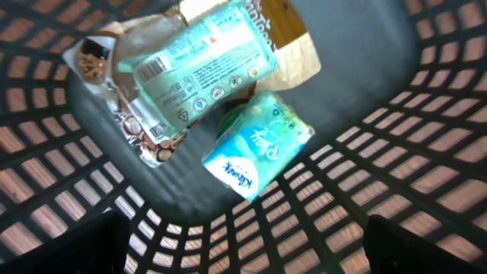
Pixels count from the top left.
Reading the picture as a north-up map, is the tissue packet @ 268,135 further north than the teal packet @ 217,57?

No

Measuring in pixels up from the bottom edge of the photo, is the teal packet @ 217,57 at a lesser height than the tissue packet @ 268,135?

No

